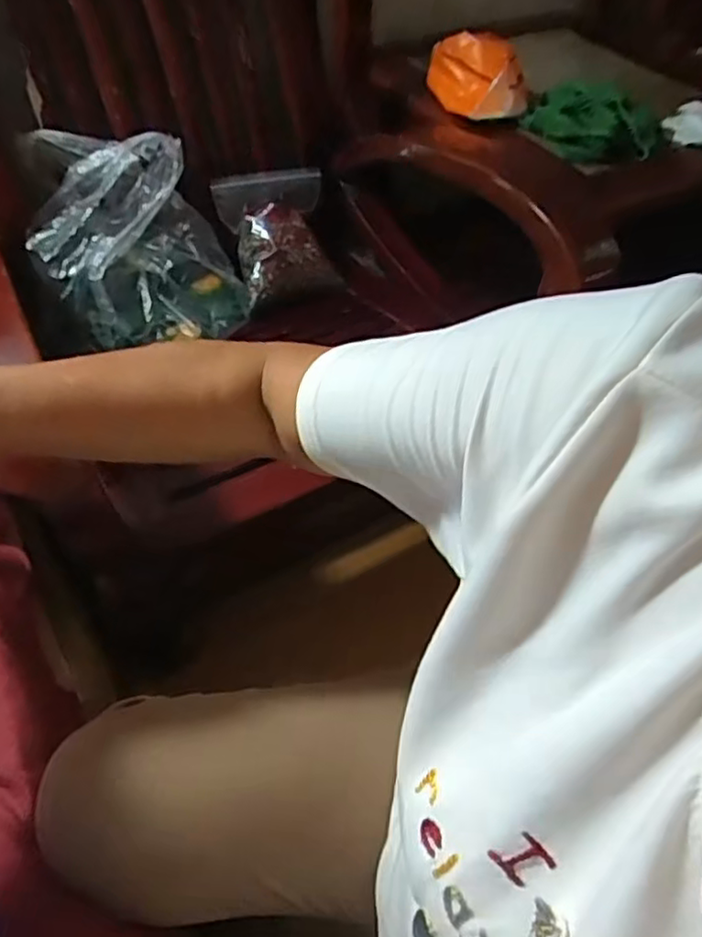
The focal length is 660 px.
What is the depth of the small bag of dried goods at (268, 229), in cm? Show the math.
Edges: (258, 172), (283, 301)
True size ≈ 19.8 cm
Size in pixels = √((283 - 258)² + (301 - 172)²) = 131 px
Depth = focal length × true size / size in pixels = 660 × 19.8 / 131 = 99.8 cm
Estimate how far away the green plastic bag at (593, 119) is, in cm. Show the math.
Edges: (542, 93), (647, 159)
True size ≈ 15.5 cm
Size in pixels = √((647 - 542)² + (159 - 93)²) = 124 px
Depth = focal length × true size / size in pixels = 660 × 15.5 / 124 = 82.5 cm
